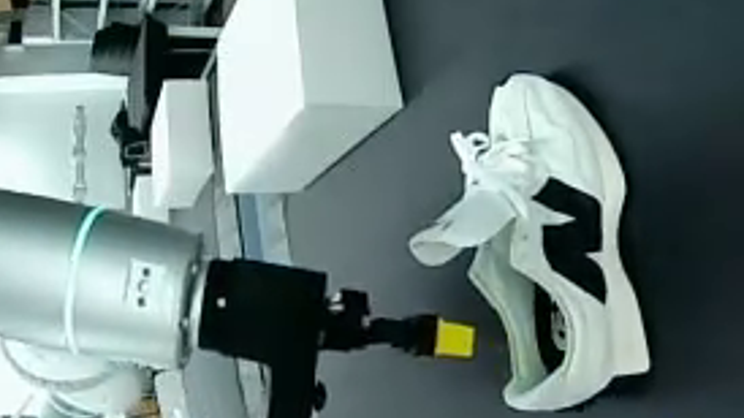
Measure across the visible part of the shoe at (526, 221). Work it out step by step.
Actual span ≈ 25.0 cm
Edge pixels: (470, 133), (626, 378)
Span in the image = √((626 − 470)² + (378 − 133)²) = 290 px
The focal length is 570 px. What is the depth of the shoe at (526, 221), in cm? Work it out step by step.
Depth = focal length × actual span / span in the image = 570 × 25.0 / 290 = 49.1 cm
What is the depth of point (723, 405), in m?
0.394
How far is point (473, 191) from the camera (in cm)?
45.8
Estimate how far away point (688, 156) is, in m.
0.412
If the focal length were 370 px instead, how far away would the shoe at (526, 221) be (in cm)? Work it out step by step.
Depth = focal length × actual span / span in the image = 370 × 25.0 / 290 = 31.9 cm
